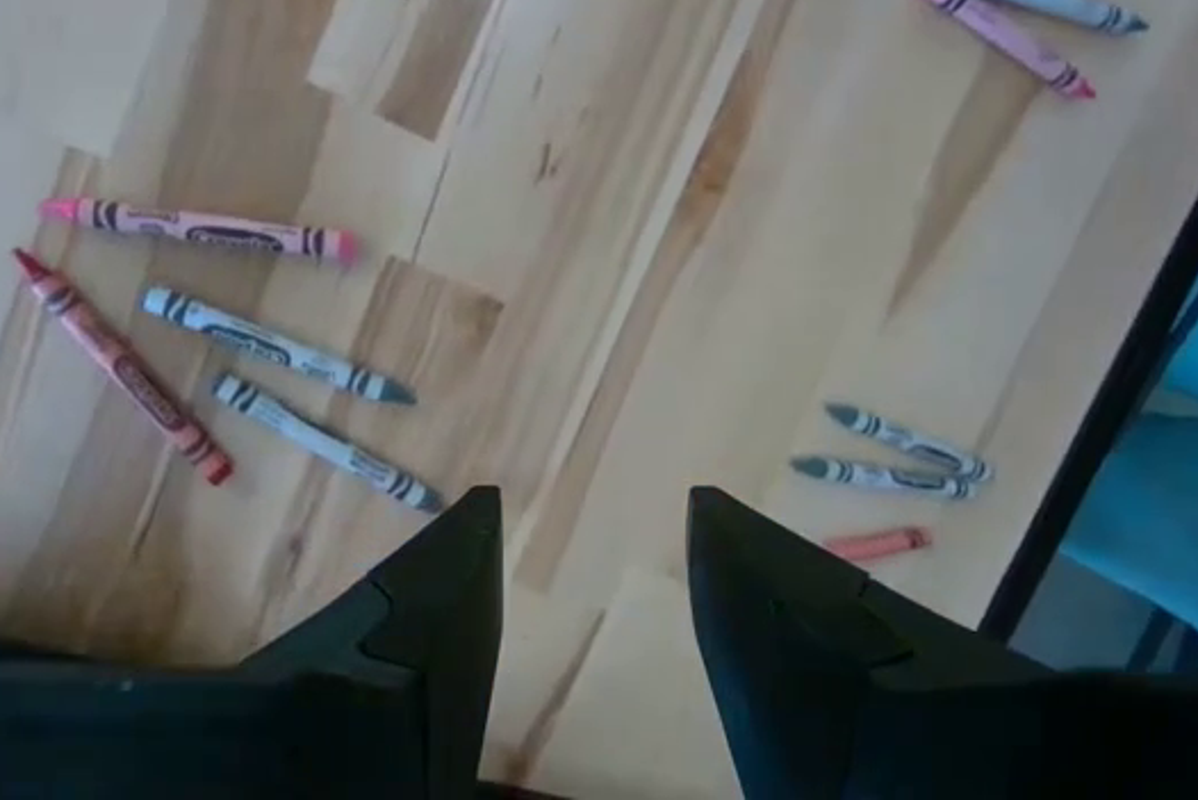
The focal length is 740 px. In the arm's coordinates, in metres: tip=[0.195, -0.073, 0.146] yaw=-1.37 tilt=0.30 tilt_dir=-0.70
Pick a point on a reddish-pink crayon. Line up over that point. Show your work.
Reddish-pink crayon: pixel (973, 12)
Where the gripper would land: (458, 380)
Offset right in the image: about 0.198 m
Offset up in the image: about 0.134 m
Image right, in the arm's axes = (cos(yaw), sin(yaw)) = (cos(-1.37), sin(-1.37)) = (0.199, -0.980)
Image up, in the arm's axes = (-sin(yaw), cos(yaw)) = (0.980, 0.199)
Move = offset right * image right + offset up * image up = 0.198 * (0.199, -0.980) + 0.134 * (0.980, 0.199) = (0.171, -0.167) m
New position = tip + move = (0.195, -0.073) + (0.171, -0.167) = (0.366, -0.240) m
Distance to move = sqrt(0.171^2 + (-0.167)^2) = 0.239 m
Lined up before the move (within 0.02 m)? 0.239 >= 0.02, so no
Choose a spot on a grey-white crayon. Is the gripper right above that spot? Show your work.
Grey-white crayon: pixel (169, 301)
Where the gripper would land: (458, 380)
Offset right in the image: about -0.092 m
Offset up in the image: about 0.029 m
Image right, in the arm's axes = (cos(yaw), sin(yaw)) = (cos(-1.37), sin(-1.37)) = (0.199, -0.980)
Image up, in the arm's axes = (-sin(yaw), cos(yaw)) = (0.980, 0.199)
Move = offset right * image right + offset up * image up = -0.092 * (0.199, -0.980) + 0.029 * (0.980, 0.199) = (0.010, 0.096) m
New position = tip + move = (0.195, -0.073) + (0.010, 0.096) = (0.205, 0.023) m
Distance to move = sqrt(0.010^2 + 0.096^2) = 0.097 m
Lined up (within 0.02 m)? 0.097 >= 0.02, so no
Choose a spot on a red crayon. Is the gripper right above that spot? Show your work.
Red crayon: pixel (62, 299)
Where the gripper would land: (458, 380)
Offset right in the image: about -0.122 m
Offset up in the image: about 0.030 m
Image right, in the arm's axes = (cos(yaw), sin(yaw)) = (cos(-1.37), sin(-1.37)) = (0.199, -0.980)
Image up, in the arm's axes = (-sin(yaw), cos(yaw)) = (0.980, 0.199)
Move = offset right * image right + offset up * image up = -0.122 * (0.199, -0.980) + 0.030 * (0.980, 0.199) = (0.005, 0.126) m
New position = tip + move = (0.195, -0.073) + (0.005, 0.126) = (0.200, 0.053) m
Distance to move = sqrt(0.005^2 + 0.126^2) = 0.126 m
Lined up (within 0.02 m)? 0.126 >= 0.02, so no
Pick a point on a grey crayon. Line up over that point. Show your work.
Grey crayon: pixel (862, 422)
Where the gripper would land: (458, 380)
Offset right in the image: about 0.168 m
Offset up in the image: about -0.025 m
Image right, in the arm's axes = (cos(yaw), sin(yaw)) = (cos(-1.37), sin(-1.37)) = (0.199, -0.980)
Image up, in the arm's axes = (-sin(yaw), cos(yaw)) = (0.980, 0.199)
Move = offset right * image right + offset up * image up = 0.168 * (0.199, -0.980) + (-0.025) * (0.980, 0.199) = (0.009, -0.170) m
New position = tip + move = (0.195, -0.073) + (0.009, -0.170) = (0.204, -0.243) m
Distance to move = sqrt(0.009^2 + (-0.170)^2) = 0.170 m
Lined up before the move (within 0.02 m)? 0.170 >= 0.02, so no
